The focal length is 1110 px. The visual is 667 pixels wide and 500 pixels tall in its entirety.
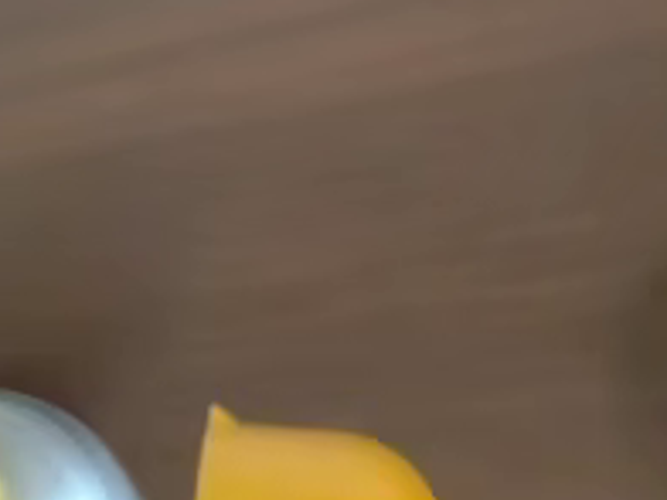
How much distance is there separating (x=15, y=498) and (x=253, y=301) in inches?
4.37

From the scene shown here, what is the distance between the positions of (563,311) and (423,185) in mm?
69

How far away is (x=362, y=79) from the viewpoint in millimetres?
435

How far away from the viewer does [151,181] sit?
0.435 metres

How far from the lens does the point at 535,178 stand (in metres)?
0.401

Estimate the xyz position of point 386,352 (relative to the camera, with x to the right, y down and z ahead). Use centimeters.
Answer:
(1.7, 3.5, 38.4)

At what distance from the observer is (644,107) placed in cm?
40.4

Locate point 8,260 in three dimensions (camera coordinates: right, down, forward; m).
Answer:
(-0.131, 0.004, 0.434)

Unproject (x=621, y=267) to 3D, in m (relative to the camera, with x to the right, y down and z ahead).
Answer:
(0.094, 0.006, 0.380)

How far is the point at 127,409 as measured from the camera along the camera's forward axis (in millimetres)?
395

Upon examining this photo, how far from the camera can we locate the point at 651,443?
35.2 centimetres

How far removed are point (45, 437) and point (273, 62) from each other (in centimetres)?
17.8

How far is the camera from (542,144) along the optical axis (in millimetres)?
406

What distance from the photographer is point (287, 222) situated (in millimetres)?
415

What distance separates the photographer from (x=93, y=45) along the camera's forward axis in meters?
0.473

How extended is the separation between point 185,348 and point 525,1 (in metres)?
0.184
